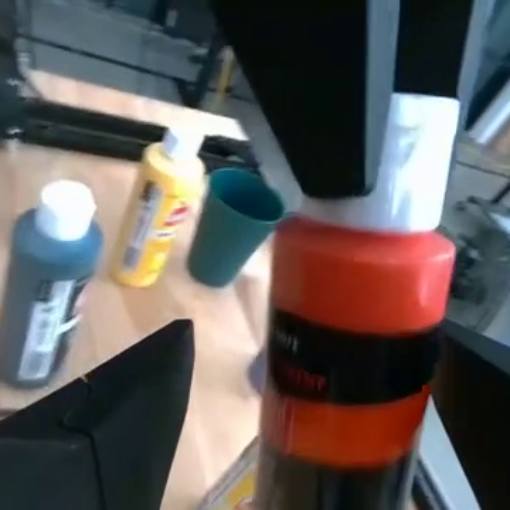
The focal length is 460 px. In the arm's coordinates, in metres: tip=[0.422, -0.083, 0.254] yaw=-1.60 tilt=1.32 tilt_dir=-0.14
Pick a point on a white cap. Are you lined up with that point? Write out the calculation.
White cap: at (67, 207)
Going straight down, the gripper lands at: (317, 333)
Gap right in the picture ≈ -0.095 m
Gap up in the picture ≈ 0.140 m
Picture right, in the arm's axes = (cos(yaw), sin(yaw)) = (cos(-1.60), sin(-1.60)) = (-0.029, -1.000)
Picture up, in the arm's axes = (-sin(yaw), cos(yaw)) = (1.000, -0.029)
Move = gap right × picture right + gap up × picture up = -0.095 × (-0.029, -1.000) + 0.140 × (1.000, -0.029) = (0.143, 0.091) m
Target = tip + move = (0.422, -0.083) + (0.143, 0.091) = (0.565, 0.008) m
Distance to move = √(0.143² + 0.091²) = 0.169 m
Lined up (within 0.02 m)? 0.169 ≥ 0.02, so no
